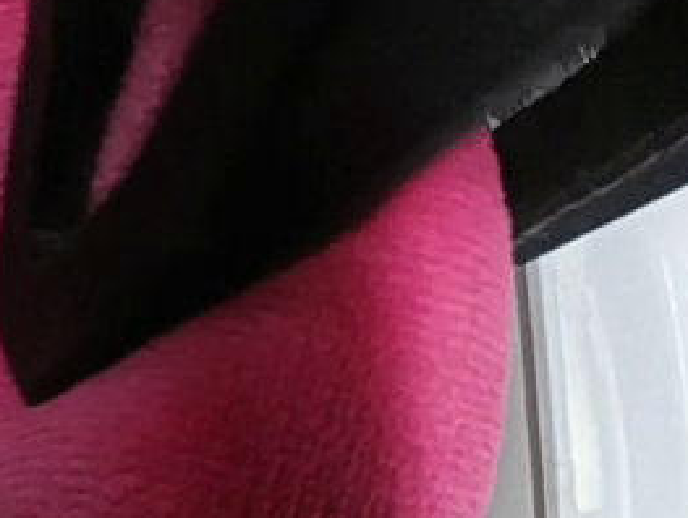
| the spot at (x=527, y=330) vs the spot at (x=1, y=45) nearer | The spot at (x=1, y=45). |
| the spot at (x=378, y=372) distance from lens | 2.8 in. |
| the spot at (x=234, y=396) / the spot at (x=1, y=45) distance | 1.5 in. |
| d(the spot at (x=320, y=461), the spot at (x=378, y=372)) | 0.3 in. |
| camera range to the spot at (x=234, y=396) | 2.6 in. |
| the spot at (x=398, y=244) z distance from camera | 2.9 in. |
